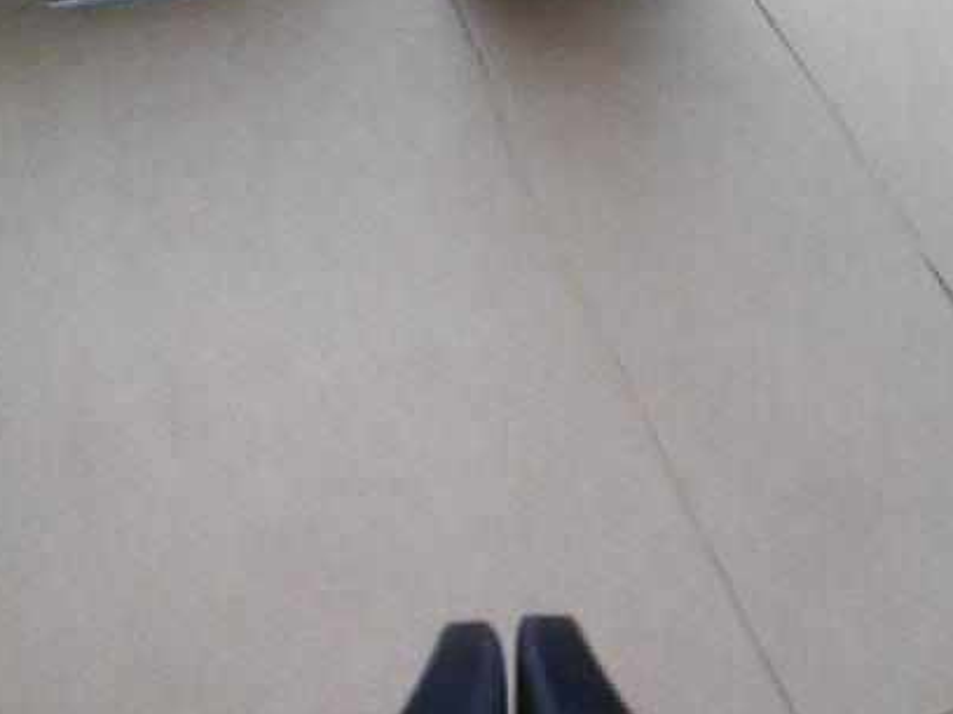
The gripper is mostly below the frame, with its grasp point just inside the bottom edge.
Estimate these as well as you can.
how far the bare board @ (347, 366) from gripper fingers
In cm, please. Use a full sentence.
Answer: Measured at the fingertips, my distance to the bare board @ (347, 366) is 19.1 centimetres.
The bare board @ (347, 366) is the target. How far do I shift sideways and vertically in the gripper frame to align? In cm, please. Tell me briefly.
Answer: Go 4.0 centimetres left and 2.7 centimetres down.
